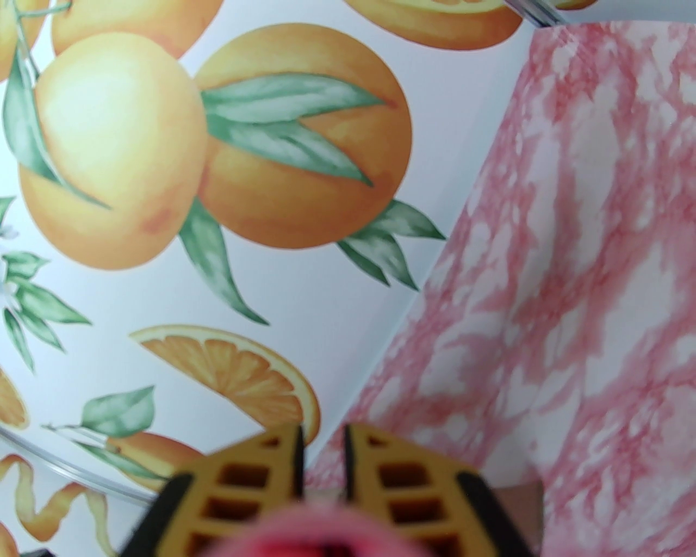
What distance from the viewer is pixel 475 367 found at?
31.3 cm

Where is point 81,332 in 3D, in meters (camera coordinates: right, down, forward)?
(-0.389, 0.112, 0.464)

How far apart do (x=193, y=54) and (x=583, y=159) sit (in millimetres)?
410

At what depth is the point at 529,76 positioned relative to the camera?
0.335 m

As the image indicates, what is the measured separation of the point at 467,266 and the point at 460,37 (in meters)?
0.280

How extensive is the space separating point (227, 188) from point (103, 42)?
0.257 metres

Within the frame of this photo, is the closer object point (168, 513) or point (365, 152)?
point (168, 513)

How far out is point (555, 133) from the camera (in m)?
0.283

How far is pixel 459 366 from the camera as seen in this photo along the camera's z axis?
336 millimetres

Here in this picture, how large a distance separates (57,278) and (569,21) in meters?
0.815

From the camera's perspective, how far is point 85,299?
1.454 ft

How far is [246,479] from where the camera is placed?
0.226 ft

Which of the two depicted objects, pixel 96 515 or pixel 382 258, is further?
pixel 96 515

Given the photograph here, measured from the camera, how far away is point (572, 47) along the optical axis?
0.260 m

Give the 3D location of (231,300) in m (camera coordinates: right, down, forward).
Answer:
(-0.124, 0.051, 0.467)

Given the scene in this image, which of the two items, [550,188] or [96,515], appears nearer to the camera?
[550,188]

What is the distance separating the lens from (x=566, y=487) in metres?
0.163
